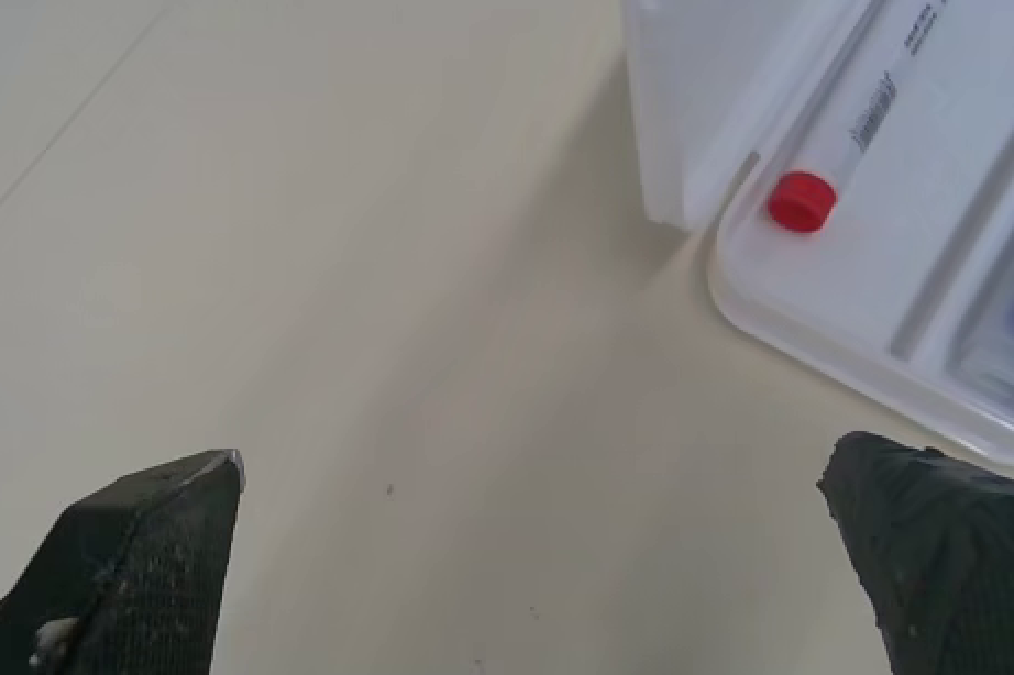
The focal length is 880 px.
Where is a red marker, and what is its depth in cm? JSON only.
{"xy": [867, 89], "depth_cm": 20.5}
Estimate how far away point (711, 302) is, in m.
0.204
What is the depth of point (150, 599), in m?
0.074
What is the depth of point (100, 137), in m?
0.256
